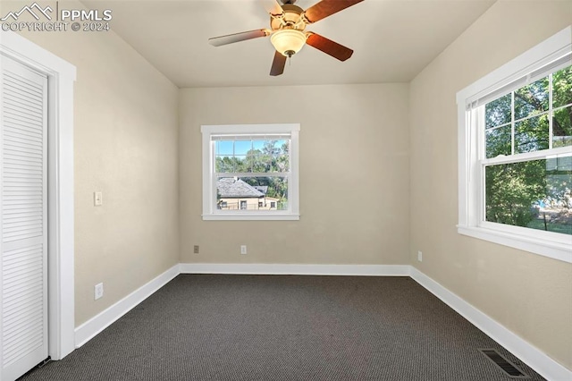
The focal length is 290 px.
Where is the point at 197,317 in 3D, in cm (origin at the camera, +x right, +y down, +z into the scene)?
(-82, 119, 274)

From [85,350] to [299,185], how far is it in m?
2.84

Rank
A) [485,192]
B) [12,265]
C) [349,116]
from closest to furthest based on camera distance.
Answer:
[12,265] < [485,192] < [349,116]

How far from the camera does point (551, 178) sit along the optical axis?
6.49 ft

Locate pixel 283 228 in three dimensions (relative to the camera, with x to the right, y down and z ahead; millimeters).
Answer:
(-31, 534, 4137)

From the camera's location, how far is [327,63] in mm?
3357

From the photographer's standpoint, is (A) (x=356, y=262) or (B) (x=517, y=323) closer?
(B) (x=517, y=323)

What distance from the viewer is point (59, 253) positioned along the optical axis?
2.08m

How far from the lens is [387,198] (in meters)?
4.05

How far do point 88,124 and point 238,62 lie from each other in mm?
1690

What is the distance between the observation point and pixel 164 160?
3744 millimetres

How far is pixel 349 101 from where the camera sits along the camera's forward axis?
405 cm

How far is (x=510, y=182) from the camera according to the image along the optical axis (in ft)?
7.73

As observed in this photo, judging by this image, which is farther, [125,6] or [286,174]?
[286,174]

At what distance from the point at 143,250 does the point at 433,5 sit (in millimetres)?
3574

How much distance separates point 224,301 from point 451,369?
2109 millimetres

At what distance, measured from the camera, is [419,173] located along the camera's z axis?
12.2ft

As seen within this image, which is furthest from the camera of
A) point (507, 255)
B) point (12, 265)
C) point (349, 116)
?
point (349, 116)

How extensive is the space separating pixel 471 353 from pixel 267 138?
3239 mm

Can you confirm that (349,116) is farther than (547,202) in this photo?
Yes

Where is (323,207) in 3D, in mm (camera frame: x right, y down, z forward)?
(529, 230, 4094)

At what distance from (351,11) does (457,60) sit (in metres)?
1.23

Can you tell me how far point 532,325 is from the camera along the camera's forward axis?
1989 millimetres
